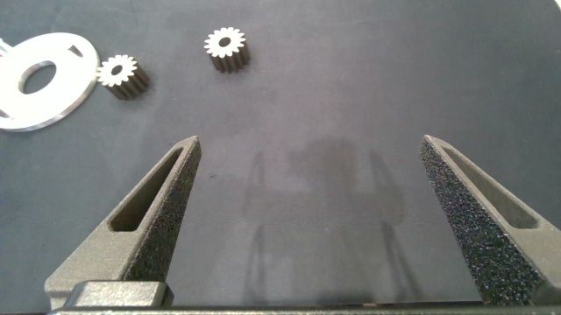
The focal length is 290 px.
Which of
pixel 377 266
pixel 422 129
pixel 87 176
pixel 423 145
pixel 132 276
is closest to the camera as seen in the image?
pixel 132 276

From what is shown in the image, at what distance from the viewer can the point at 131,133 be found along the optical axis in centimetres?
29.1

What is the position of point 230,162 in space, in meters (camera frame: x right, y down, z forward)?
(-0.049, 0.004, 0.263)

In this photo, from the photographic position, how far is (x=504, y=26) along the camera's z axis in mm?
292

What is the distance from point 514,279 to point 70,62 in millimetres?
438

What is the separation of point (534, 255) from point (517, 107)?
9.76 inches

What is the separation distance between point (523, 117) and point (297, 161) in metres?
0.203

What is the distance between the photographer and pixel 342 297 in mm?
209

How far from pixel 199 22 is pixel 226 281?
29.9 cm

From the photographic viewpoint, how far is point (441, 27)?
0.301 meters

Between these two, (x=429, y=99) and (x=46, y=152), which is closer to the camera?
(x=429, y=99)

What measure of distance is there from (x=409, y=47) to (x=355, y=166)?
14.8 cm

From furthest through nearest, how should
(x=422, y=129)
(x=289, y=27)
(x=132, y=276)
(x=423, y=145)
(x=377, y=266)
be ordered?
1. (x=289, y=27)
2. (x=422, y=129)
3. (x=377, y=266)
4. (x=423, y=145)
5. (x=132, y=276)

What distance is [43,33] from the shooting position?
37.5cm

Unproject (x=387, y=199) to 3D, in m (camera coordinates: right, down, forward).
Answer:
(0.084, 0.034, 0.234)

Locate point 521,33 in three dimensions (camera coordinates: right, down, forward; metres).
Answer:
(0.240, -0.126, 0.286)

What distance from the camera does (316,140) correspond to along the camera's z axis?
10.36 inches

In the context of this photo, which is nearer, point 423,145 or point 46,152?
point 423,145

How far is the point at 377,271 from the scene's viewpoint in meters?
0.213

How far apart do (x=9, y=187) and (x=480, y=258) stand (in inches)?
15.15

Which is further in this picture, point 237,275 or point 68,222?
point 68,222

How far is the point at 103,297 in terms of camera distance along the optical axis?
2.38 inches

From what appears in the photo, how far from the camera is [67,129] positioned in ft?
0.995
